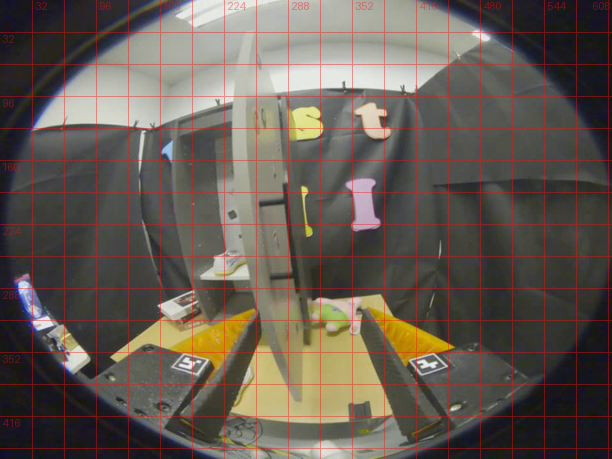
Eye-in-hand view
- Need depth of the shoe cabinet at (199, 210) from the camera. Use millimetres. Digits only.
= 686
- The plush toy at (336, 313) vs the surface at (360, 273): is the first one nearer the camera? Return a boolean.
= True
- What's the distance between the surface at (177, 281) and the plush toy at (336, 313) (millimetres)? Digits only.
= 987
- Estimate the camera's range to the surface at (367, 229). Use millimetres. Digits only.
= 1061
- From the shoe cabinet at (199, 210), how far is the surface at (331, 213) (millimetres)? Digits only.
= 655
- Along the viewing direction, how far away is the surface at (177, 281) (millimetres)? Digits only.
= 1072
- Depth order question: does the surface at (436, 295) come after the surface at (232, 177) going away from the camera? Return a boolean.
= True
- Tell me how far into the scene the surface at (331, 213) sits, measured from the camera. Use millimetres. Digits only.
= 1073
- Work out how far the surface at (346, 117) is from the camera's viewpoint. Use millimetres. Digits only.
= 983
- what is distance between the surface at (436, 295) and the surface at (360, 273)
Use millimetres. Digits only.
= 535
